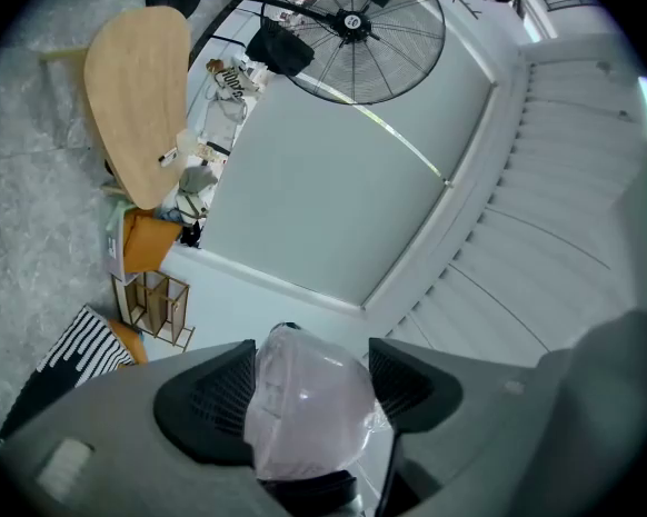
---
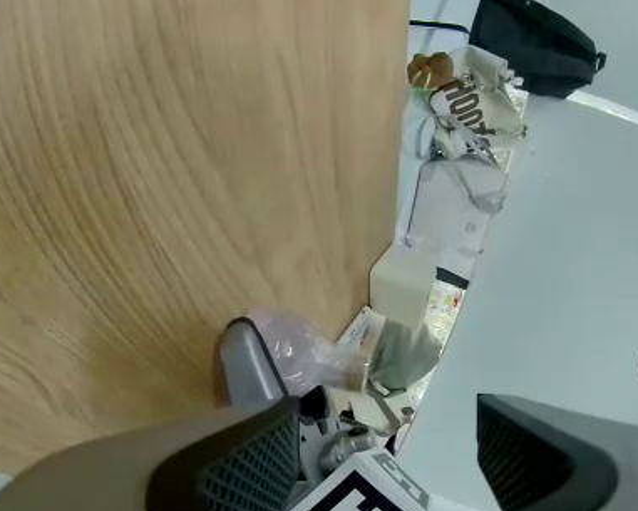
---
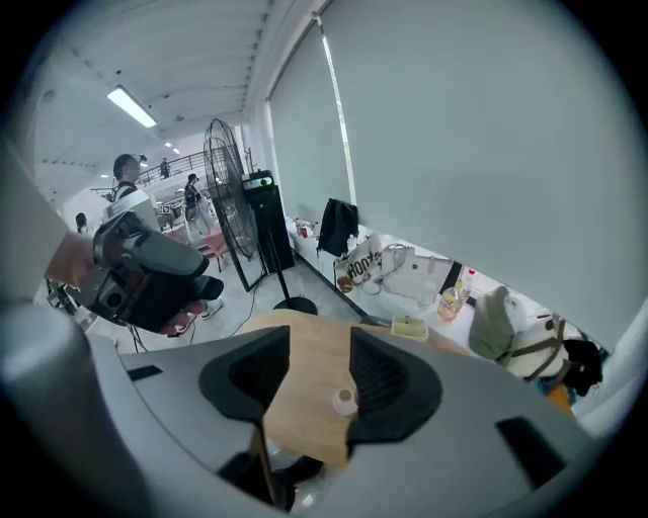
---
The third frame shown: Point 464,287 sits 1.9 feet from the camera.
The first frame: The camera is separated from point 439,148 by 4.5 feet.
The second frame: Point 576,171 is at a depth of 1.9 feet.
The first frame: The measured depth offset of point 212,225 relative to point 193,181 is 1.2 feet.
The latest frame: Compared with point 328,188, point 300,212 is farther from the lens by 2.7 feet.
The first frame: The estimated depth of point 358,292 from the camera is 6.6 feet.
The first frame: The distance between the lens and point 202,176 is 3.4 feet.
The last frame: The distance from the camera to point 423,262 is 2.4 feet.
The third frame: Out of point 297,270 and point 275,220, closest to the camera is point 275,220.
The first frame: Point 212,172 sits 3.8 feet from the camera.
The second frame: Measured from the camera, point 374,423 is 2.5 feet away.
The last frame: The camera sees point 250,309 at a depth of 5.2 feet.
